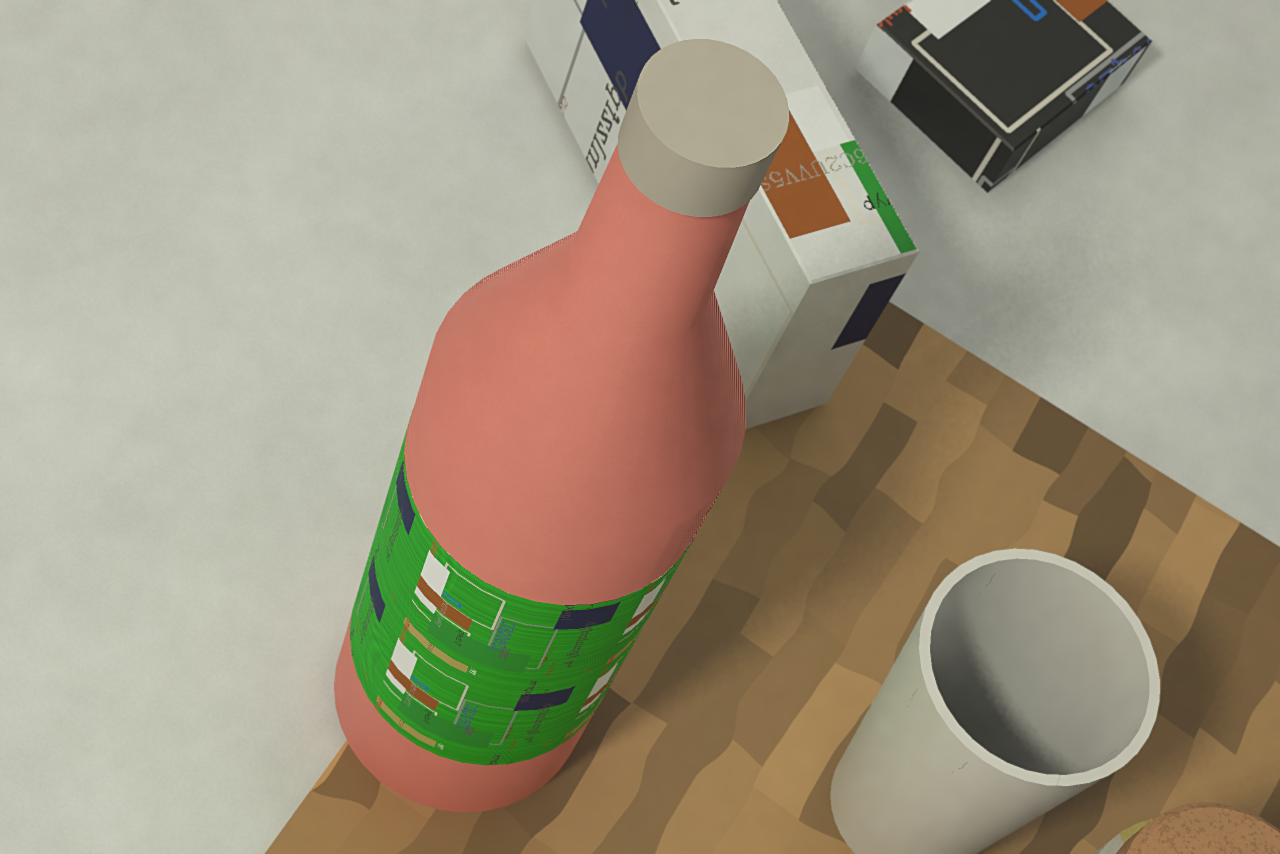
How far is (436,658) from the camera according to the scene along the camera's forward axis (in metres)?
0.602

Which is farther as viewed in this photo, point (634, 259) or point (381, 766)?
point (381, 766)

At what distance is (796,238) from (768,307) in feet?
0.100

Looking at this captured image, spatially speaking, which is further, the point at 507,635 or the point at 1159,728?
the point at 1159,728

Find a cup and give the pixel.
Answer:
(1014, 692)

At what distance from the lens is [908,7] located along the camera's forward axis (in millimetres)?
840

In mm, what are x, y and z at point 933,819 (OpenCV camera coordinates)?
(82, 110, 654)

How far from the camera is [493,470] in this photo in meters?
0.522

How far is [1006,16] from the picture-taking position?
0.849 m

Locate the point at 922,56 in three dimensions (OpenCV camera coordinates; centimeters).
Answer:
(10.0, -13.1, 83.1)

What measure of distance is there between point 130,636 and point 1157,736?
0.324m

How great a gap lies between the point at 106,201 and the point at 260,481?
0.111 metres

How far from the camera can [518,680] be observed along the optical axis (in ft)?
1.965

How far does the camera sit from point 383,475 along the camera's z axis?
2.411 feet

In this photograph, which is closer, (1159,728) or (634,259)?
(634,259)

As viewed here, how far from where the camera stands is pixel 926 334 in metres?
0.806

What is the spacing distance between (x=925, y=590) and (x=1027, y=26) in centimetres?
22.3

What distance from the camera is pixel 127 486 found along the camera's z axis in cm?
71.3
